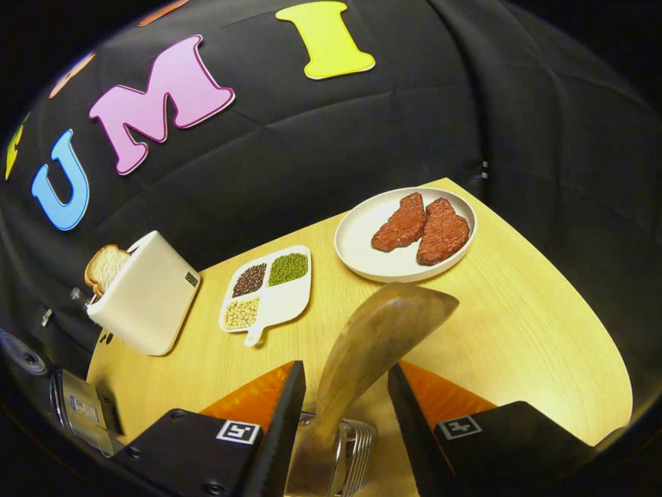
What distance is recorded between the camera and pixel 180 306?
38.1 centimetres

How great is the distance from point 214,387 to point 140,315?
186 millimetres

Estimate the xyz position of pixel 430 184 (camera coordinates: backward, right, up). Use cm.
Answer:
(-42.5, 18.9, 14.0)

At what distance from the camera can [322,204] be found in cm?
58.8

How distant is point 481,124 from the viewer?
520 millimetres

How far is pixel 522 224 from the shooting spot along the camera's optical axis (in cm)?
58.8

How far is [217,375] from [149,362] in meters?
0.216

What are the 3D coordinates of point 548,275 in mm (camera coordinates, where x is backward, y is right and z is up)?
(-184, 237, -31)

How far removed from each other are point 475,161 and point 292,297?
0.668 m

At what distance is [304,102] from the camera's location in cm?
43.3

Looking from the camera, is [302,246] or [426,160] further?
[426,160]

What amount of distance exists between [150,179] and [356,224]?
0.501 metres

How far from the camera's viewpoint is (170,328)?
33.8 centimetres

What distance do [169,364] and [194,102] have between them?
22.91 inches

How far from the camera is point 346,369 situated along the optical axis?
0.069m

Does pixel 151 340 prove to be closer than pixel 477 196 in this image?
Yes

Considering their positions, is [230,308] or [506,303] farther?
[230,308]

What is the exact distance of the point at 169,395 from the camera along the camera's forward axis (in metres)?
0.242

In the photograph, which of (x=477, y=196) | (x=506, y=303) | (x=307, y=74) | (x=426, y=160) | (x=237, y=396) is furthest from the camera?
(x=477, y=196)

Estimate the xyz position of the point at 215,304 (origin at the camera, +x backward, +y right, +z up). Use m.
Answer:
(-0.383, -0.203, -0.109)

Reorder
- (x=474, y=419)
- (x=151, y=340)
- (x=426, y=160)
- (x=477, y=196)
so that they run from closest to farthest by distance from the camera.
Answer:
(x=474, y=419)
(x=151, y=340)
(x=426, y=160)
(x=477, y=196)

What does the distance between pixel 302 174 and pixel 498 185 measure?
0.587 m

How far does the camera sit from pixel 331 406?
7.4cm
